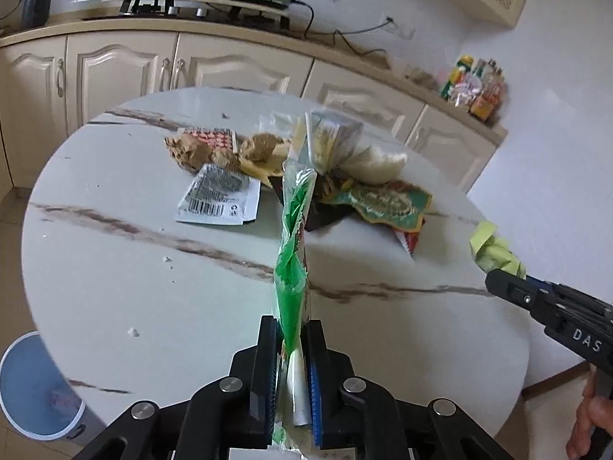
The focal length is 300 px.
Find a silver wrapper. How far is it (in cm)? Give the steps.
Location: (220, 201)
Opposite edges: (186, 192), (258, 200)
Size in the image = sqrt((258 - 186)^2 + (200 - 192)^2) = 72 px
Actual size ≈ 7.2 cm
Depth = focal length * actual size / size in the image = 300 * 7.2 / 72 = 30.0 cm
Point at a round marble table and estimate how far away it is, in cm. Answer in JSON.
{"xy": [137, 262], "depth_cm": 21.7}
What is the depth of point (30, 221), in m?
0.198
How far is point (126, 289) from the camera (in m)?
0.198
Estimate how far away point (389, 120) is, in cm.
94.0
